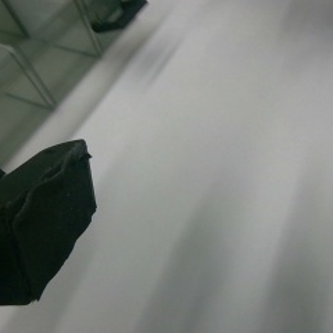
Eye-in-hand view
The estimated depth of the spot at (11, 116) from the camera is 16.6 centimetres.
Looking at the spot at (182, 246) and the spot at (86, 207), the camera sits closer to the spot at (86, 207).
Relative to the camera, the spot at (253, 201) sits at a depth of 13.5 centimetres.
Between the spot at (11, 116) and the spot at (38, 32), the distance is 4.4 centimetres.
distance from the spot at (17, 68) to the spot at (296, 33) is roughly 16.7 centimetres
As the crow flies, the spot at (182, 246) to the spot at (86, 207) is 5.5 centimetres.
